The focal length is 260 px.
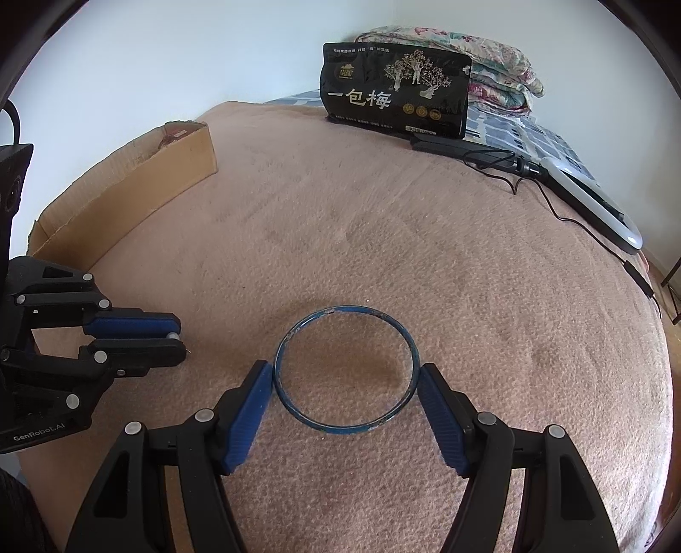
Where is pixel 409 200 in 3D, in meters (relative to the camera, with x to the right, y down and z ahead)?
(0.062, -0.089, 0.225)

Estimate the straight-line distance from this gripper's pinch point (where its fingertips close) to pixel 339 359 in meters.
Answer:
0.007

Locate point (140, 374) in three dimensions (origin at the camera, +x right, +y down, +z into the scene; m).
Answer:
(-0.101, 0.038, 0.098)

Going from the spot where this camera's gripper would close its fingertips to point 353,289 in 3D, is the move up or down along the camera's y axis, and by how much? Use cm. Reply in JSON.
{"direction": "up", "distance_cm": 4.1}

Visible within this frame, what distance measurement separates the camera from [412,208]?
217mm

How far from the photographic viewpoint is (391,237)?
0.193 metres

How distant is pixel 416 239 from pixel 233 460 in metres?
0.183

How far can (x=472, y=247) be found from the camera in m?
0.189

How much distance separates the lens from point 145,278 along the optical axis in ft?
0.544

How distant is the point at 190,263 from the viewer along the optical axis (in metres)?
0.174

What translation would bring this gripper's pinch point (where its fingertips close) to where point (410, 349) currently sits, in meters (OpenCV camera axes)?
(0.035, -0.008, 0.007)

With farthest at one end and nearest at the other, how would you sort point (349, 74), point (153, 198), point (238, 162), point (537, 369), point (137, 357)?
point (349, 74), point (238, 162), point (153, 198), point (537, 369), point (137, 357)

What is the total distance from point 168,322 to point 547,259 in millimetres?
297

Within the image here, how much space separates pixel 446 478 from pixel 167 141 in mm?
409

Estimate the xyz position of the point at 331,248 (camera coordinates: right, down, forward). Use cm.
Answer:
(-0.8, -3.4, 18.4)

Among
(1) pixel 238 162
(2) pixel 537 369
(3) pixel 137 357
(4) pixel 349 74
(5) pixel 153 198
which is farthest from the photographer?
(4) pixel 349 74

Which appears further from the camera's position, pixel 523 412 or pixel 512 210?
pixel 512 210

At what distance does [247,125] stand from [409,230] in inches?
15.31

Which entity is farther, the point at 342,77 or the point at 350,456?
the point at 342,77

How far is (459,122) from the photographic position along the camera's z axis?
27.1 centimetres

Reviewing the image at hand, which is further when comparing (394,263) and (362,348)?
(394,263)

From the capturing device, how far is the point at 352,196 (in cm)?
22.5

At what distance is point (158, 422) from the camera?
0.106 m

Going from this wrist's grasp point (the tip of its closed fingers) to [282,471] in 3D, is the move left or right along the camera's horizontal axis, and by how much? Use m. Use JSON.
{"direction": "left", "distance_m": 0.029}

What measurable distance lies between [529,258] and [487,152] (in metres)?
0.197

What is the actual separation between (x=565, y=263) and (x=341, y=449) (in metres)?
0.254

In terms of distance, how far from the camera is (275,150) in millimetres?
297
